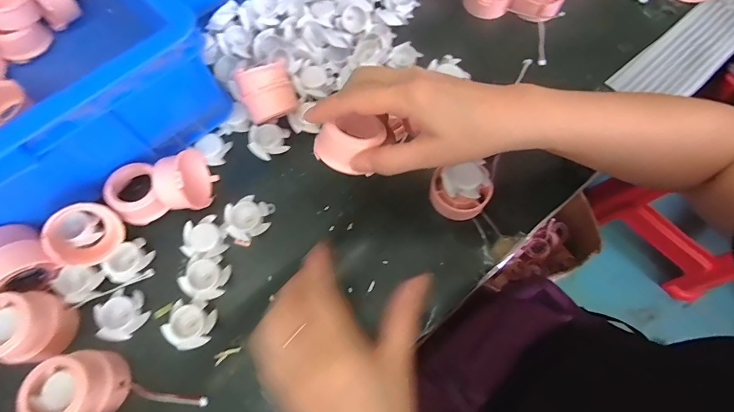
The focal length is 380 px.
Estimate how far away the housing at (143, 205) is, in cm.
35.0
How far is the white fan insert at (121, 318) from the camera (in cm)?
32.6
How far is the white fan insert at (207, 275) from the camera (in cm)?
33.7
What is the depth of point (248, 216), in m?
0.350
